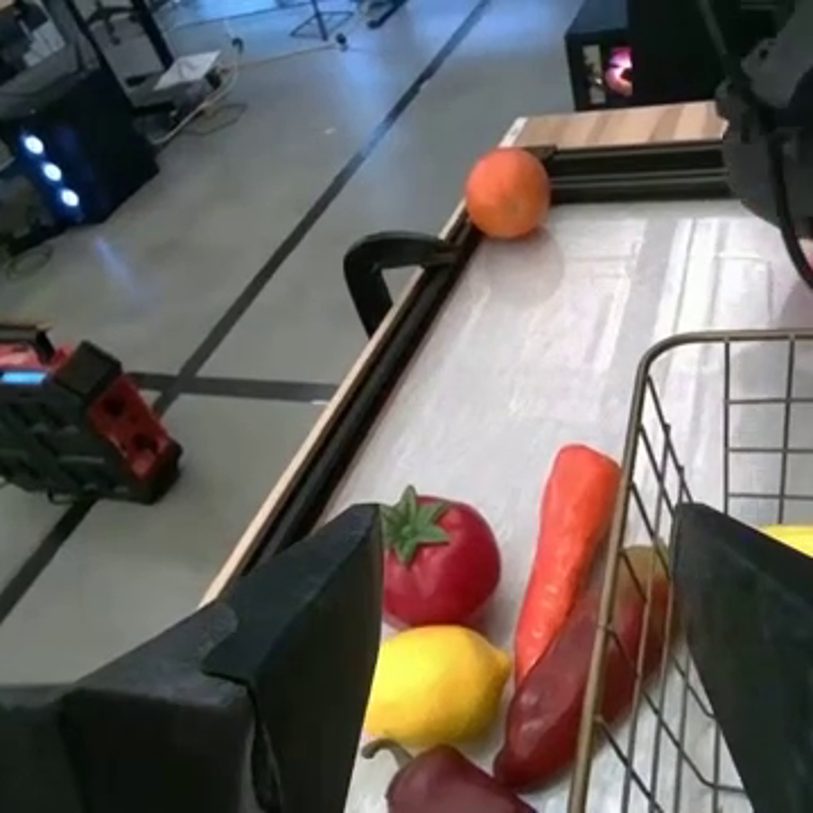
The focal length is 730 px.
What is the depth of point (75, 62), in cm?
323.7
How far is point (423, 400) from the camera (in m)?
0.513
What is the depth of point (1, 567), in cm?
175.0
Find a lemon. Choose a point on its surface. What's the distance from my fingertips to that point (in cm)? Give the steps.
Where the fingertips would meet: pixel (527, 541), depth ~ 11.0 cm
Lemon: pixel (434, 683), depth ~ 31.1 cm
Forward = object depth - fingertip depth = 31.1 - 11.0 = 20.1 cm
Right of the fingertips ~ -2.1 cm
Down from the fingertips ~ 9.6 cm
Distance = sqrt(forward**2 + right**2 + down**2) = sqrt(20.1**2 + (-2.1)**2 + 9.6**2) = 22.4 cm
